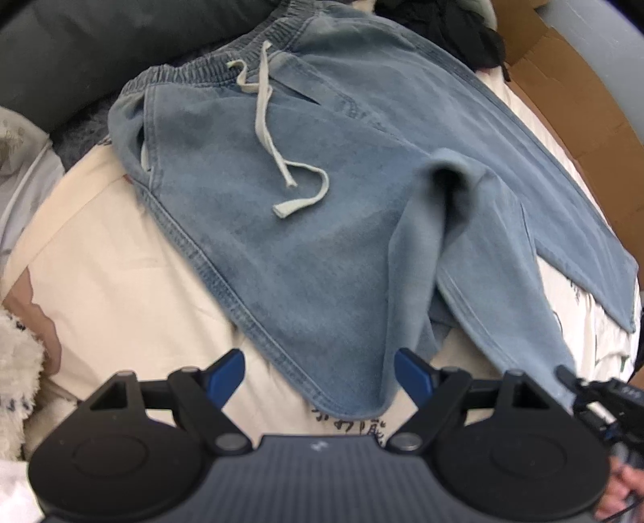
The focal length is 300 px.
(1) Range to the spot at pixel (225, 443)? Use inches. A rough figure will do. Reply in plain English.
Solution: The distance from the camera to the spot at pixel (225, 443) is 2 in.
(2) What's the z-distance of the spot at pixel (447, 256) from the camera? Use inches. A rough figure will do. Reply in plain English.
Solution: Measured from the camera, the spot at pixel (447, 256) is 10 in away.
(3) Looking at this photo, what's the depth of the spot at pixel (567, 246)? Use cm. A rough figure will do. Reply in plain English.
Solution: Along the camera's viewing axis, the spot at pixel (567, 246) is 39 cm out.
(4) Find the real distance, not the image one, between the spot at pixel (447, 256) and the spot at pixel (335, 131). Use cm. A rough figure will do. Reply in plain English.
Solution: As the crow flies, the spot at pixel (447, 256) to the spot at pixel (335, 131) is 17 cm.
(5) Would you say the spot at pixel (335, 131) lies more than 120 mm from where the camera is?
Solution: yep
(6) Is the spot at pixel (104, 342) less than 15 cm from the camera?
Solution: nope
